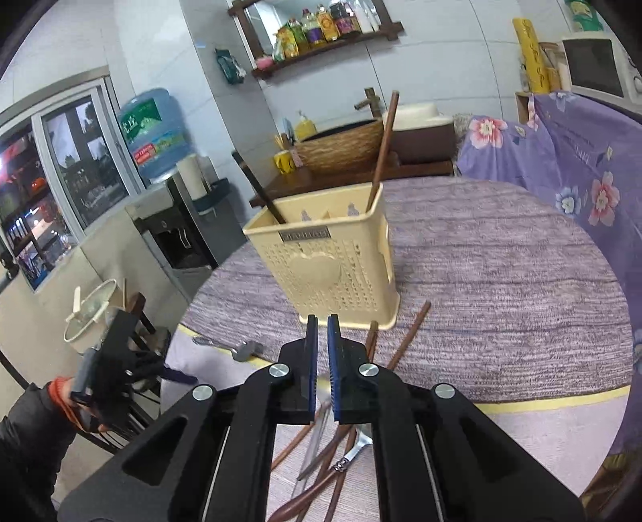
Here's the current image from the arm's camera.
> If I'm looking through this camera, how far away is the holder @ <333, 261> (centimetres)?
23.4 cm.
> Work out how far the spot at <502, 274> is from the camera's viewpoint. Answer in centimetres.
26.8 cm.
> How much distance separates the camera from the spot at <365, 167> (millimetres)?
808 mm.
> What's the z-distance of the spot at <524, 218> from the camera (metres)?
0.325 m.
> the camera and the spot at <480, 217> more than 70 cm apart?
No.
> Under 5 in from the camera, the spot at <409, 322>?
No.
